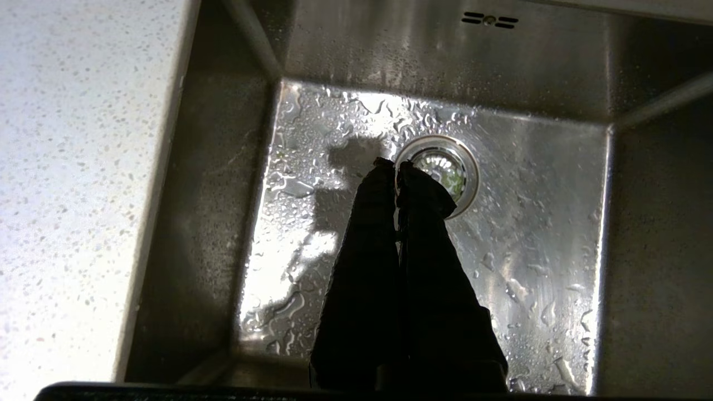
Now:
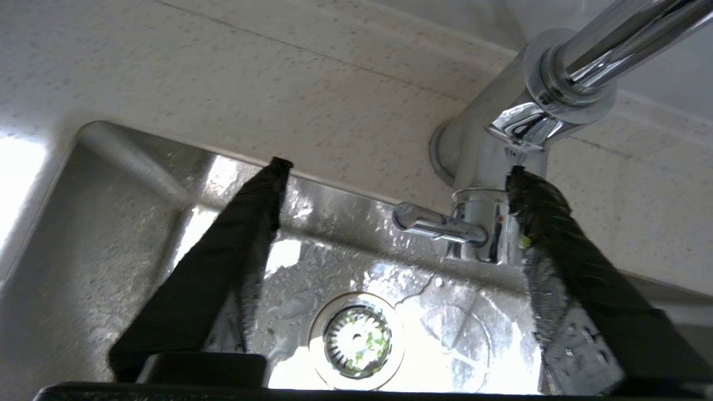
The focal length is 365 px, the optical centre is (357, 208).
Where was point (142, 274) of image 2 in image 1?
[252, 134]
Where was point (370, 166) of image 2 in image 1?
out of view
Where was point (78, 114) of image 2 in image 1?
out of view
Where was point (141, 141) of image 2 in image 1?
out of view
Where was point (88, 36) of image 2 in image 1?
out of view
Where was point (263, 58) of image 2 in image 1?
out of view
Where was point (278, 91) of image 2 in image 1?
out of view
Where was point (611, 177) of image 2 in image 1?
out of view
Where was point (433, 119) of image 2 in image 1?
out of view
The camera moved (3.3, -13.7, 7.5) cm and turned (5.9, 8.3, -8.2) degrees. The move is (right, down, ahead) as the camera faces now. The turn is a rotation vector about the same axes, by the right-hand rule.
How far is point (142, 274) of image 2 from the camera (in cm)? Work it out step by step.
Match in image 1: (252, 134)
Lens distortion: small
Without the rotation = (252, 134) rotated by (-5.9, -8.3, 8.2) degrees = (204, 151)
Shift in y = 151 - 274 = -123 px
Pixels from centre = 151 - 208 = -57 px
Depth = (focal length * move down - pixels from centre * move ahead) / shift = (365 * (-13.7) - (-57) * 7.5) / (-123) = (-5000.5 - (-427.5)) / (-123) = -4573 / (-123) = 37.2 cm
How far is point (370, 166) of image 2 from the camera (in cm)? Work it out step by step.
Match in image 1: out of view, so can't triangulate
Depth by eye ~ 25.2 cm
